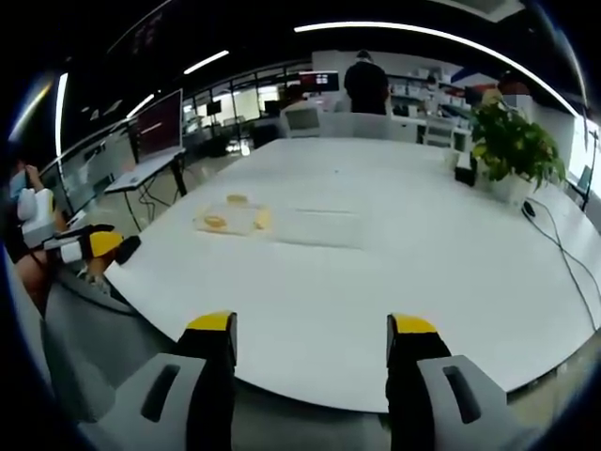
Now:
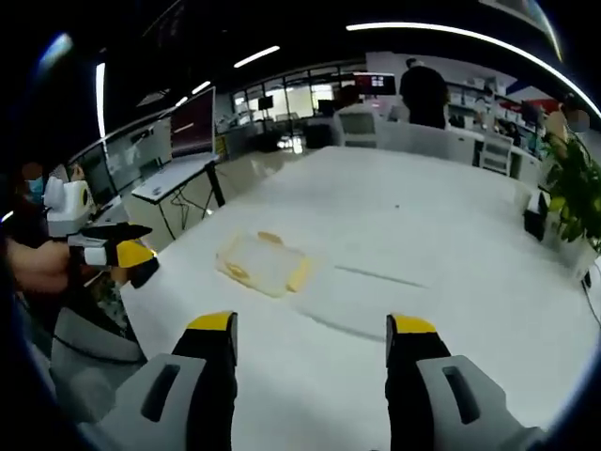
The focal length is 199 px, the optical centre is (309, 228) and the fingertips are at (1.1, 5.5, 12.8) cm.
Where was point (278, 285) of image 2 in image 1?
[248, 227]
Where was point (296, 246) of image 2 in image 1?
[259, 203]
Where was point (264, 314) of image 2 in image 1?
[240, 249]
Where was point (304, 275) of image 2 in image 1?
[268, 217]
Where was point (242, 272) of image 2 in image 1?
[220, 221]
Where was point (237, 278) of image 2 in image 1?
[214, 230]
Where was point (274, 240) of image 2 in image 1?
[241, 200]
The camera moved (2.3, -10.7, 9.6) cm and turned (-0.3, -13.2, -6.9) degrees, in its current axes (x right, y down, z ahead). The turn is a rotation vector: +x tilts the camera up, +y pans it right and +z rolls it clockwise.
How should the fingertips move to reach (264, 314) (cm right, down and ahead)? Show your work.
Same point in image 1: (240, 249)
Lens distortion: too large to triangulate
Depth by eye: about 27.2 cm
Right of the camera: about -6.7 cm
Down from the camera: about 12.8 cm
Offset = (right, down, depth) - fingertips = (-6.7, 12.8, 27.2) - (1.1, 5.5, 12.8) = (-7.8, 7.3, 14.4) cm
Would the fingertips close on that exact spot? no
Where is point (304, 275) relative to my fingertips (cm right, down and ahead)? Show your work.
Same point in image 1: (268, 217)
Lens distortion: small
Corrected for the turn = (268, 217) rotated by (0.3, 13.2, 6.9) degrees = (316, 214)
Parallax in y = 214 - 275 = -61 px
Pixels from centre = 214 - 228 = -14 px
Depth = (focal length * move down - pixels from centre * move ahead) / parallax = (199 * (-10.7) - (-14) * 9.6) / (-61) = (-2129.3 - (-134.4)) / (-61) = -1994.9 / (-61) = 32.7 cm
Right of the camera = (x - centre x) * depth / focal length = (304 - 309) * 32.7 / 199 = -0.8 cm
Down from the camera = (y - centre y) * depth / focal length = (275 - 228) * 32.7 / 199 = 7.7 cm
Offset = (right, down, depth) - fingertips = (-0.8, 7.7, 32.7) - (1.1, 5.5, 12.8) = (-1.9, 2.2, 19.9) cm
Would the fingertips close on that exact spot? no
